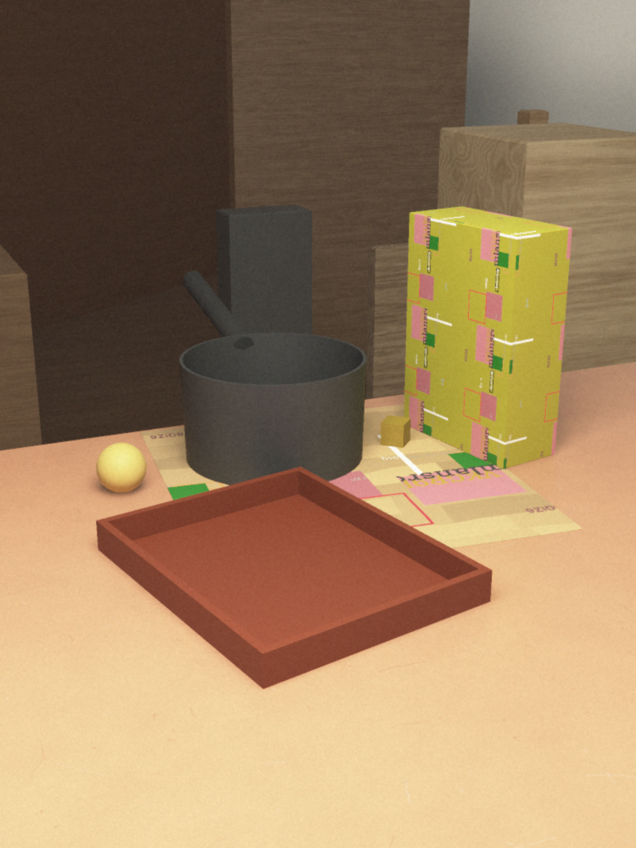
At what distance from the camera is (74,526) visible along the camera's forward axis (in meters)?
0.91

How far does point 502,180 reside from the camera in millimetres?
2068

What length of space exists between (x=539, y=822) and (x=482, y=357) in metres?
0.52

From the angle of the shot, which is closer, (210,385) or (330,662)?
(330,662)

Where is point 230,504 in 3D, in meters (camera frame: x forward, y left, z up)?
(0.920, 0.071, -0.066)

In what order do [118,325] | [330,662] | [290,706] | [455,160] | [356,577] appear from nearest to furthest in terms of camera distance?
[290,706] < [330,662] < [356,577] < [455,160] < [118,325]

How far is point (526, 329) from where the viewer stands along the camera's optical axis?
0.99 meters

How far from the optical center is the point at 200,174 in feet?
17.20

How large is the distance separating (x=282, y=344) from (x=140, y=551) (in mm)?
354

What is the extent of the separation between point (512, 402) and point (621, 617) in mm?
279

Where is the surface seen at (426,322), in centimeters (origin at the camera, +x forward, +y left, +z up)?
(107.1, -10.3, 9.7)

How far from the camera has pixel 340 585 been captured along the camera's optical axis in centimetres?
80.4

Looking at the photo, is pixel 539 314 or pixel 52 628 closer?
pixel 52 628

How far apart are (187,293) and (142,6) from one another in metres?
1.23

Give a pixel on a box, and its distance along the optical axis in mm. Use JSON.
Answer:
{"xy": [485, 331], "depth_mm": 1004}

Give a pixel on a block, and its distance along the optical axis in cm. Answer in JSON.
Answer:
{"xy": [395, 431], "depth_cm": 106.8}

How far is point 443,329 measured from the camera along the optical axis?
1052mm

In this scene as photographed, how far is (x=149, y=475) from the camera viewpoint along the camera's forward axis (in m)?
1.01

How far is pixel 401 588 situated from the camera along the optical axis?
80.1cm
